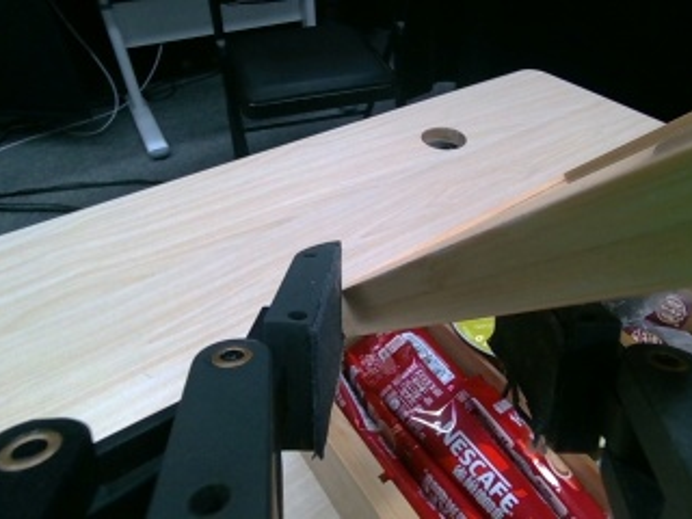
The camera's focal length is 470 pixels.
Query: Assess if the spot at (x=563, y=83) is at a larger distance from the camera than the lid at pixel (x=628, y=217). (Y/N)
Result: Y.
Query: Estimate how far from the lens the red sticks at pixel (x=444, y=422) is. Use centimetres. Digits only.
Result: 19
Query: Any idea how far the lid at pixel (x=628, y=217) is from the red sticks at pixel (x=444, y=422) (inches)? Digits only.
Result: 6
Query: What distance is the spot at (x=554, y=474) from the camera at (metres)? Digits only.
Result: 0.18
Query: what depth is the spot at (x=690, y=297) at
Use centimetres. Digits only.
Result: 25
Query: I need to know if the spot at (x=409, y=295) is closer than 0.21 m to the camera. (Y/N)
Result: Y.
